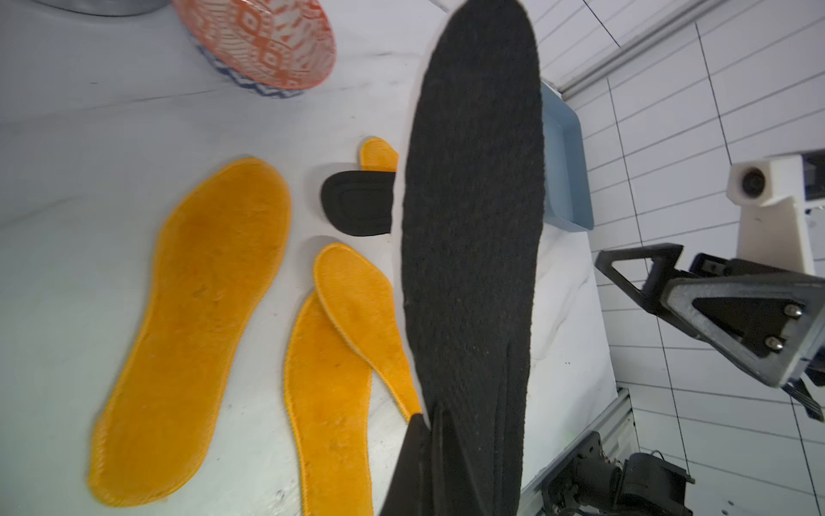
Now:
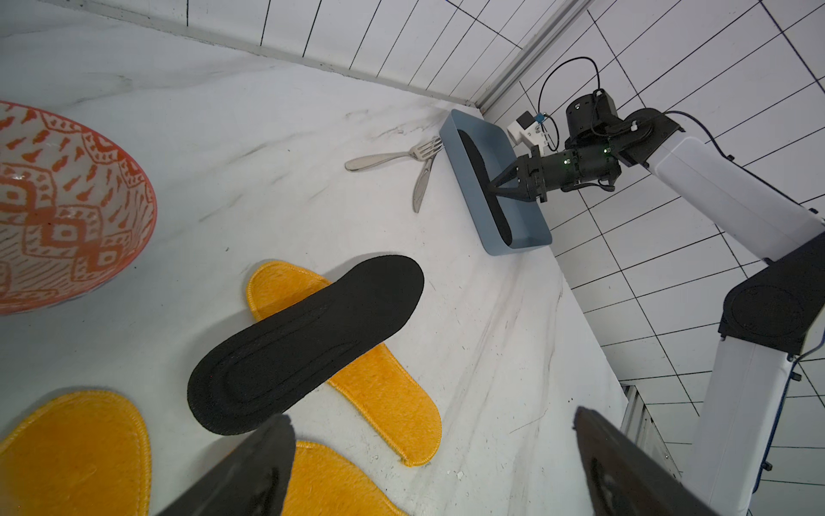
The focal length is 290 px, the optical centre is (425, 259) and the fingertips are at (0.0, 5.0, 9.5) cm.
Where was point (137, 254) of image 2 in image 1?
[311, 88]
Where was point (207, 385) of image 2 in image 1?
[329, 195]
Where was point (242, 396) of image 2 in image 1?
[349, 213]
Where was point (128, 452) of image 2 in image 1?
[281, 210]
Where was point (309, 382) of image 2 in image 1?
[388, 227]
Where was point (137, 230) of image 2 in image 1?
[318, 69]
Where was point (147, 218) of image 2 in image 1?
[328, 62]
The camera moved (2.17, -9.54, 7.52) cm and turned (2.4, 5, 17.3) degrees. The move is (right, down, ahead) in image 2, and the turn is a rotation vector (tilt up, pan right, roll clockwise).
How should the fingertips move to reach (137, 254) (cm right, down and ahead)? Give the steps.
Match in image 1: (311, 88)
Lens distortion: small, but non-square pixels can throw off triangulation
Depth: about 17.1 cm
Right of the camera = (x - centre x) * depth / focal length = (137 - 425) * 17.1 / 290 = -17.0 cm
Down from the camera = (y - centre y) * depth / focal length = (254 - 259) * 17.1 / 290 = -0.3 cm
From the fingertips = (right, down, depth) - fingertips = (-17.0, -0.3, 17.1) - (0.0, 5.0, 9.5) = (-17.0, -5.3, 7.6) cm
Would closing now pinch that exact spot? no
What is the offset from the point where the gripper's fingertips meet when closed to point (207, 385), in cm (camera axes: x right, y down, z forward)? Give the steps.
Match in image 1: (329, 195)
Lens distortion: small, but non-square pixels can throw off triangulation
Depth: about 19.8 cm
Right of the camera: about -15.0 cm
Down from the camera: about 8.1 cm
From the fingertips = (right, down, depth) - fingertips = (-15.0, 8.1, 19.8) - (0.0, 5.0, 9.5) = (-15.0, 3.1, 10.3) cm
Would closing now pinch that exact spot? no
